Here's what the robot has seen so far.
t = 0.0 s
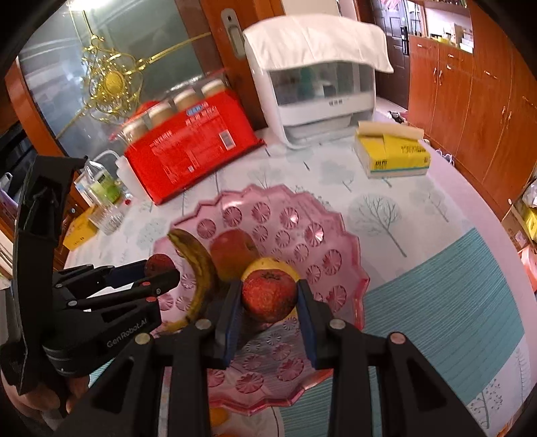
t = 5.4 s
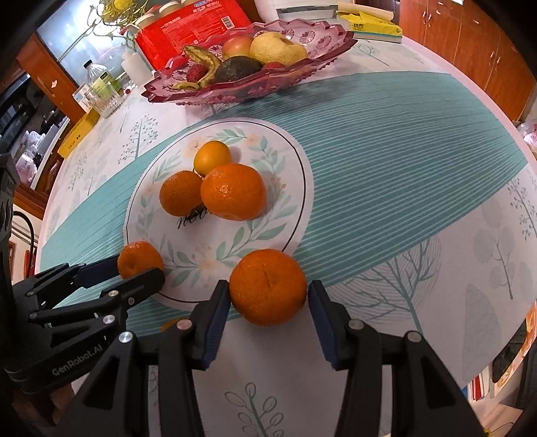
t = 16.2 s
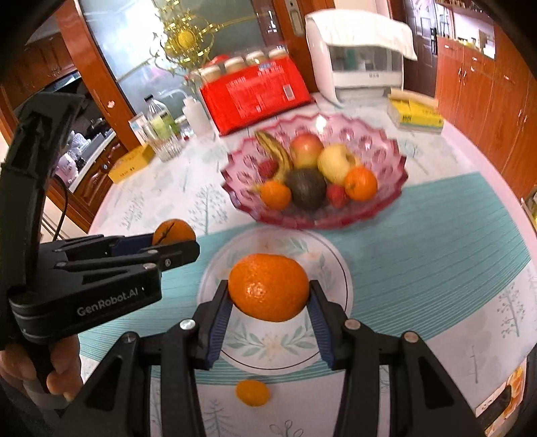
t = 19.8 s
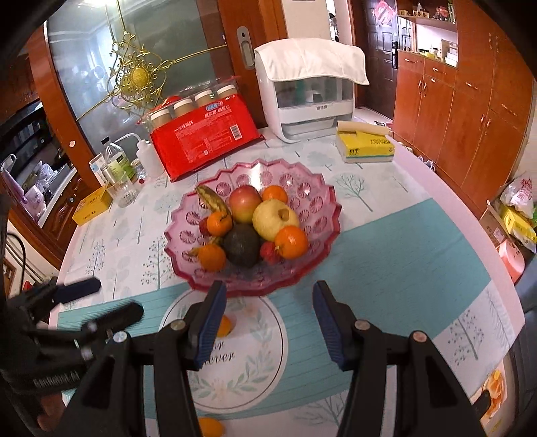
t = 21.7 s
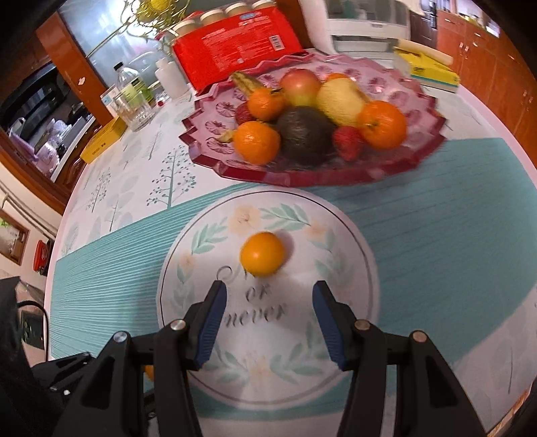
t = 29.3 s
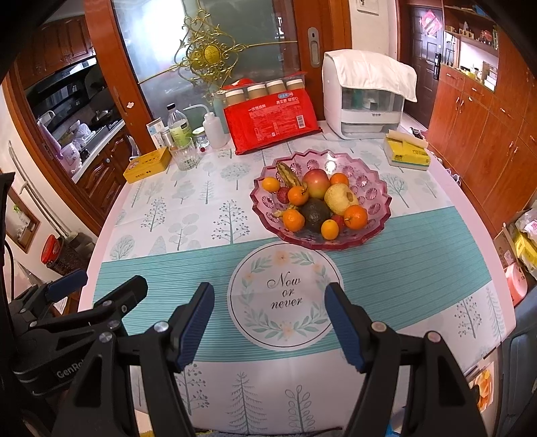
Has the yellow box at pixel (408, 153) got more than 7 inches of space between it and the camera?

Yes.

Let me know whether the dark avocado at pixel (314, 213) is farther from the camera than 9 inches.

Yes.

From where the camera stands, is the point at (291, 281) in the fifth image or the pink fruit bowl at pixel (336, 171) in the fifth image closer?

pink fruit bowl at pixel (336, 171) in the fifth image

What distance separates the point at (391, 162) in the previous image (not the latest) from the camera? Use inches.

4.1

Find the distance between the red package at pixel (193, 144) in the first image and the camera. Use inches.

15.2

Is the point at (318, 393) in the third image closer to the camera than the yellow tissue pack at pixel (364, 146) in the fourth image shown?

Yes.

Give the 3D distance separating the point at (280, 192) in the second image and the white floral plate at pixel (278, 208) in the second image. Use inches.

0.6

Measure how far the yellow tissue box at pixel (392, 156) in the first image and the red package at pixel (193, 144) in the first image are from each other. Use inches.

15.4

